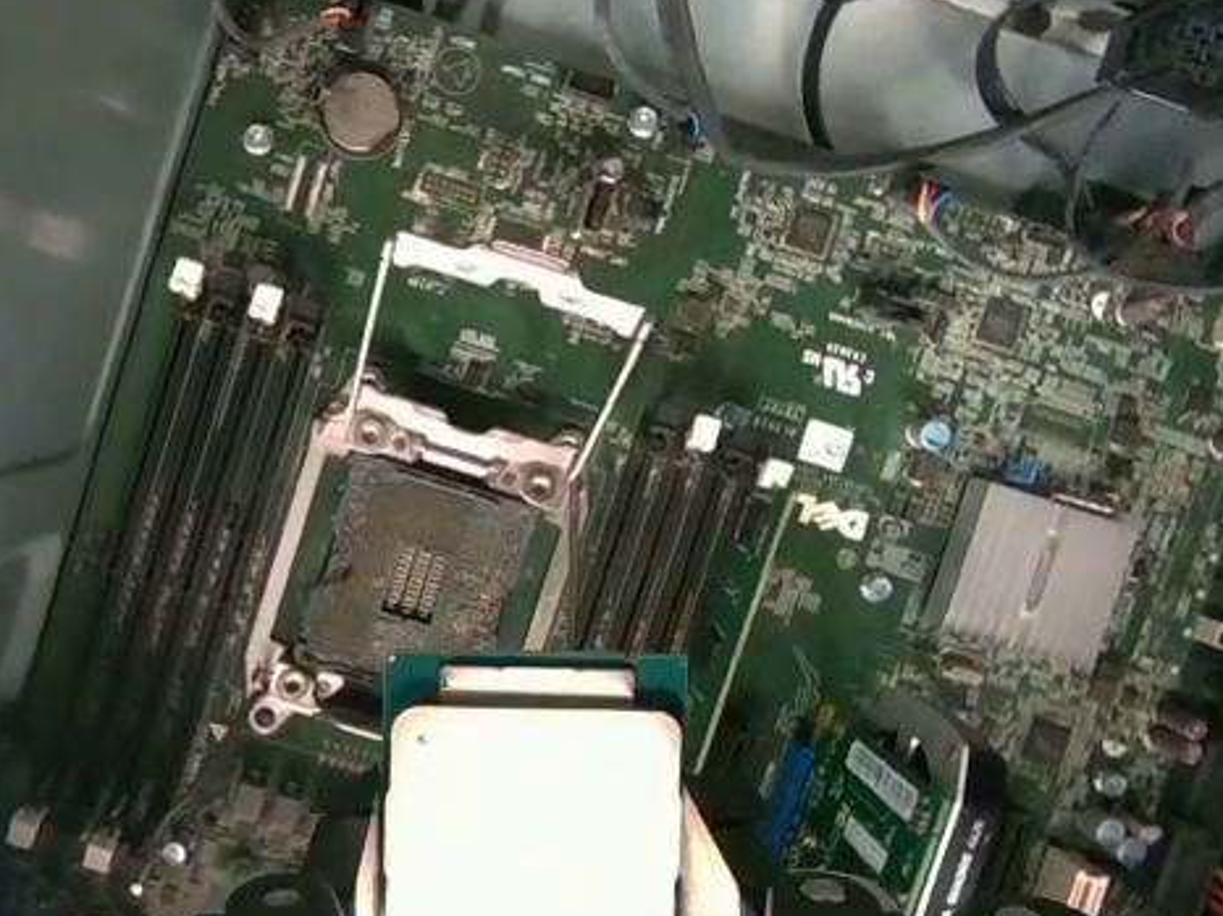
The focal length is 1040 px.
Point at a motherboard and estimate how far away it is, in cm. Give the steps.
Location: (497, 371)
Edge pixels: (110, 411), (1205, 732)
Span in pixels = sqrt((1205 - 110)^2 + (732 - 411)^2) = 1141 px
Physical span ≈ 31.2 cm
Depth = focal length * physical span / span in pixels = 1040 * 31.2 / 1141 = 28.4 cm
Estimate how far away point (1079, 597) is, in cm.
27.8
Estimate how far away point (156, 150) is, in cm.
25.6
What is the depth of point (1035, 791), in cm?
29.2
